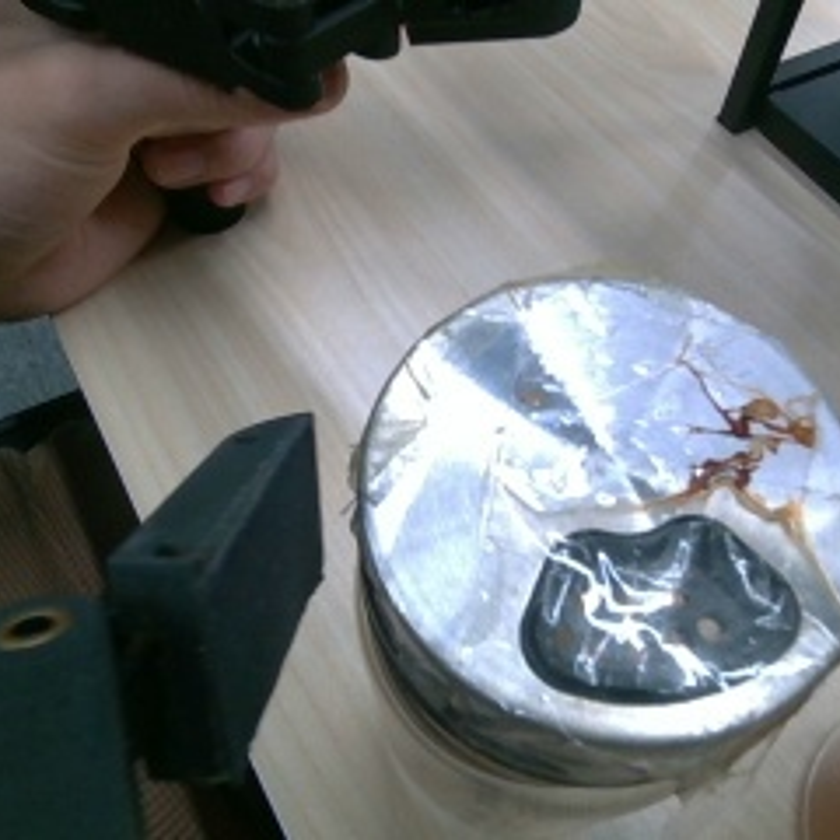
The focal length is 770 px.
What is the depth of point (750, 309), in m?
0.237
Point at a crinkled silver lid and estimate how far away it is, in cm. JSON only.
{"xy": [610, 509], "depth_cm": 7.2}
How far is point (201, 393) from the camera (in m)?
0.207
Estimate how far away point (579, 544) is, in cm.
7.3
